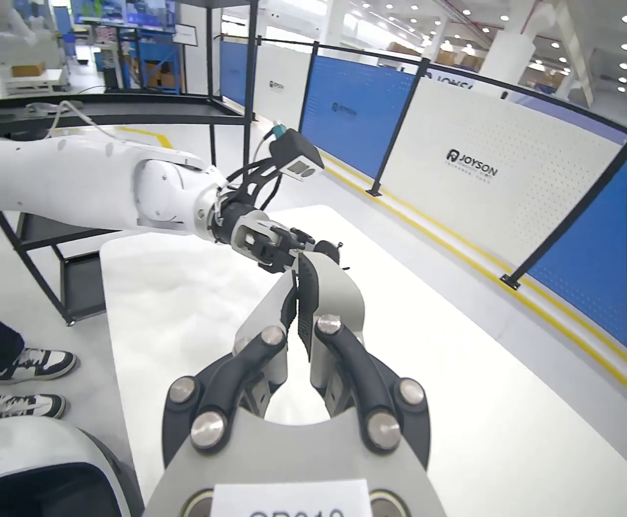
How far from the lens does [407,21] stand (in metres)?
3.262

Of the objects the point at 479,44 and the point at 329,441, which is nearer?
the point at 329,441

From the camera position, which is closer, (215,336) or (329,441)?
(329,441)

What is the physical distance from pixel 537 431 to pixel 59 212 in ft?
2.404

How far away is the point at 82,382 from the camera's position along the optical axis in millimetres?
694

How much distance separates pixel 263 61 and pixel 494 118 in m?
2.706

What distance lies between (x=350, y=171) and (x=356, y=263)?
7.246ft

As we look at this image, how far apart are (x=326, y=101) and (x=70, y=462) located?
2822 mm

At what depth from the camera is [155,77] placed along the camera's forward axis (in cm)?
289.1

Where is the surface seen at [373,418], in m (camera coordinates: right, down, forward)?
(0.019, 0.041, 0.060)

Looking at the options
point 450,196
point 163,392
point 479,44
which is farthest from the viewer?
point 479,44

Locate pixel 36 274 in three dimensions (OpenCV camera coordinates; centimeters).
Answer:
(-73.4, 4.2, 64.3)

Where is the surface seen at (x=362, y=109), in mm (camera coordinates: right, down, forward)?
(579, -1341, 2054)

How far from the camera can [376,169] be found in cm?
216.3

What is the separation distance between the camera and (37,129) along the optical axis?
0.541 metres

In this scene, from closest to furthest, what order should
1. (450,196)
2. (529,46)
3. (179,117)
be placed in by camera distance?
(179,117) → (450,196) → (529,46)

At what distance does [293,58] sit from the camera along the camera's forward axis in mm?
2479

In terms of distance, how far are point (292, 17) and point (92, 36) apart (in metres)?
2.556

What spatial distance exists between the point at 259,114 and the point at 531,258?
11.119 ft

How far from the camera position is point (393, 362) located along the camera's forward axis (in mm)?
375

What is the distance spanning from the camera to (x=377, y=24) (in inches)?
133.07

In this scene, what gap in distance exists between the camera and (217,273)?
44.3cm
